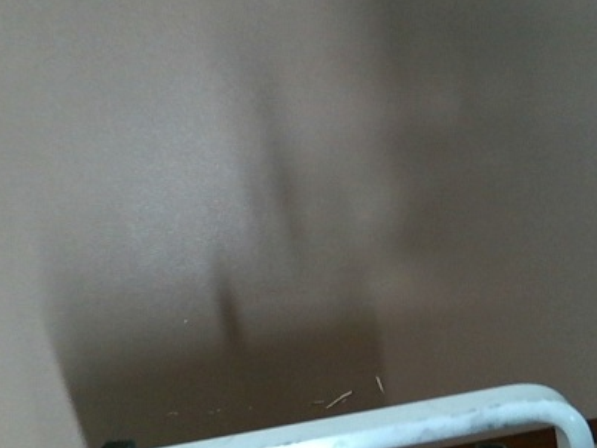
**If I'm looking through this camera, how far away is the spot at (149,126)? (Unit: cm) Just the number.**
29.7

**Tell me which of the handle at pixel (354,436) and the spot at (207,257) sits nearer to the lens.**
handle at pixel (354,436)

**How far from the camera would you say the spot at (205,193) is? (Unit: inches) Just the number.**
11.9

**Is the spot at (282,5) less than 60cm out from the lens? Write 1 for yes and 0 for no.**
1

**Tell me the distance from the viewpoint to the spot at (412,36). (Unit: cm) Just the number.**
28.5

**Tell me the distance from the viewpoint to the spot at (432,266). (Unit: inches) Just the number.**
12.1

